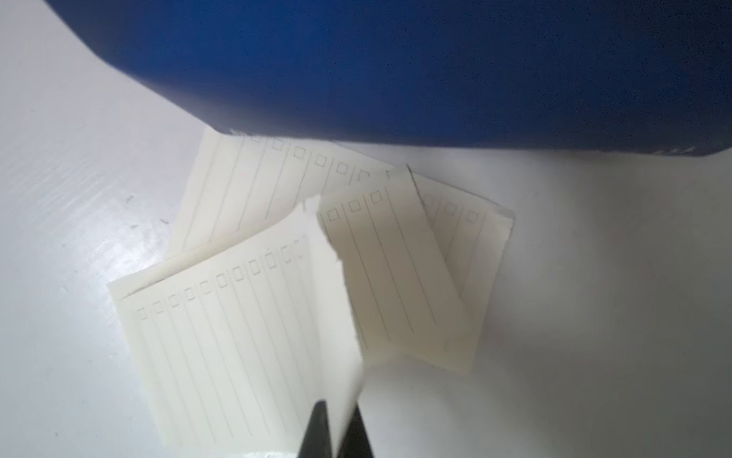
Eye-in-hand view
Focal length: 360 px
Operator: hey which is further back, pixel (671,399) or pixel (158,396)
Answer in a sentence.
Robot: Depth comparison of pixel (671,399) and pixel (158,396): the farther is pixel (671,399).
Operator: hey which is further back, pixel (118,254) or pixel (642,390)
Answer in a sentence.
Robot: Depth comparison of pixel (118,254) and pixel (642,390): the farther is pixel (642,390).
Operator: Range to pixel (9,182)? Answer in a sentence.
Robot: Pixel (9,182) has a depth from the camera of 13.9 cm.
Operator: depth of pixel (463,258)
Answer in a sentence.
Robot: Along the camera's viewing axis, pixel (463,258) is 16.3 cm out.
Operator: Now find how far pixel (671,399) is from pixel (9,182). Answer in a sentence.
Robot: The estimated distance from pixel (671,399) to pixel (9,182) is 30.2 cm.
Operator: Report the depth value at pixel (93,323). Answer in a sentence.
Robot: Pixel (93,323) sits 14.3 cm from the camera.
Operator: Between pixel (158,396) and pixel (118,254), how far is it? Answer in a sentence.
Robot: The distance from pixel (118,254) to pixel (158,396) is 5.9 cm.
